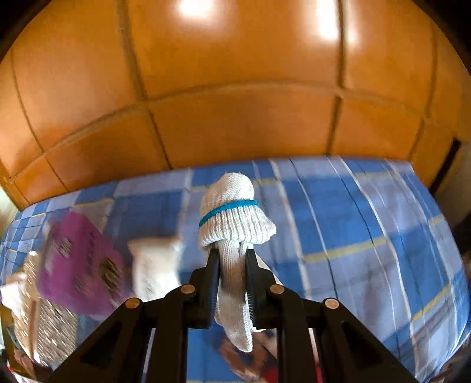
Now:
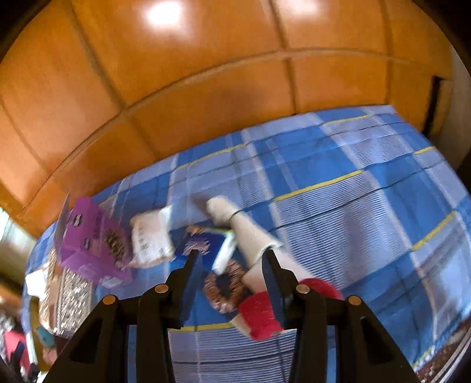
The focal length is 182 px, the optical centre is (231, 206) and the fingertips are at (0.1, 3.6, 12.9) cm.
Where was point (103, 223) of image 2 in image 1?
[98, 252]
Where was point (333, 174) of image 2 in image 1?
[361, 238]
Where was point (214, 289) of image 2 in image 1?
[234, 354]
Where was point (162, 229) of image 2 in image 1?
[171, 272]
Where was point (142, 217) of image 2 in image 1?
[146, 249]
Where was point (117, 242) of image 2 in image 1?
[113, 274]
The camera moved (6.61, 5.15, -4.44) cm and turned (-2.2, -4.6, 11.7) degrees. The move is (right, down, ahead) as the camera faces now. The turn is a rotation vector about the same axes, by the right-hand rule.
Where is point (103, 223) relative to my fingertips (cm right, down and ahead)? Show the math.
In image 1: (98, 252)
Lens distortion: too large to triangulate
Depth by eye: about 23.9 cm
Right of the camera: about -20.6 cm
Down from the camera: about 2.8 cm
From the fingertips = (right, down, depth) - fingertips = (-20.6, 2.8, 23.9) - (0.1, 3.6, 12.9) = (-20.7, -0.8, 11.0) cm
Between the fingers? no
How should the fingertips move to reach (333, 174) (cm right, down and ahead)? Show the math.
In image 1: (361, 238)
Lens distortion: too large to triangulate
Depth by eye: about 26.1 cm
Right of the camera: about 16.8 cm
Down from the camera: about -5.2 cm
From the fingertips = (right, down, depth) - fingertips = (16.8, -5.2, 26.1) - (0.1, 3.6, 12.9) = (16.7, -8.8, 13.2) cm
Between the fingers? no
